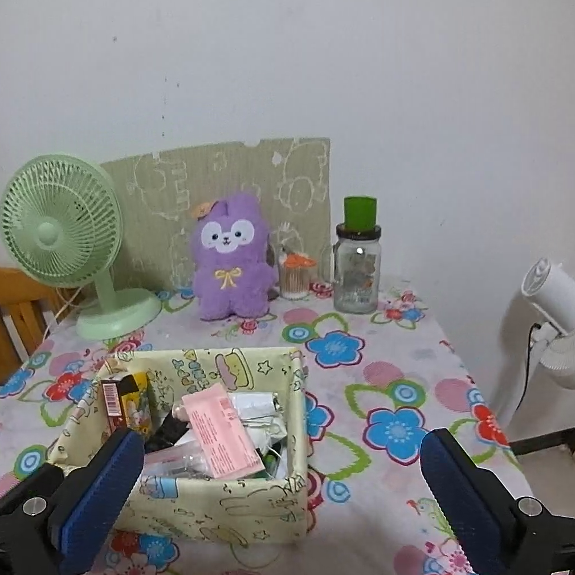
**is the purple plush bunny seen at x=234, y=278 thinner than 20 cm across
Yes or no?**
yes

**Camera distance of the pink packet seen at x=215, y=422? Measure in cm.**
27.7

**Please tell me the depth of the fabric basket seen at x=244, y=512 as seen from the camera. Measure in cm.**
21.6

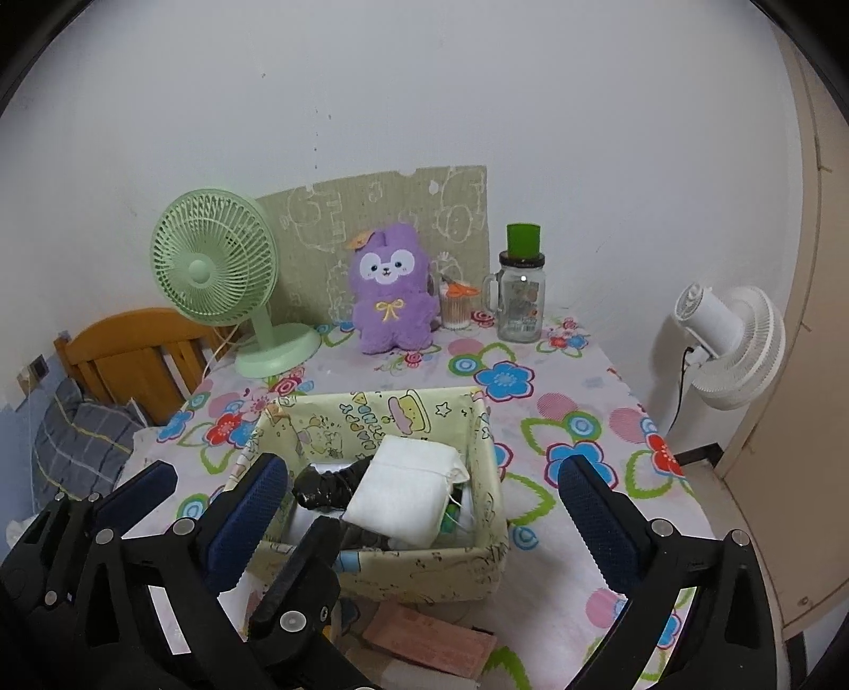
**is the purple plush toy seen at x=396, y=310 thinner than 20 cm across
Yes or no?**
yes

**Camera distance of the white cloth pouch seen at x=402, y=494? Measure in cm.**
22.4

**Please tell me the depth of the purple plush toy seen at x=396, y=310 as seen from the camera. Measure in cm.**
49.6

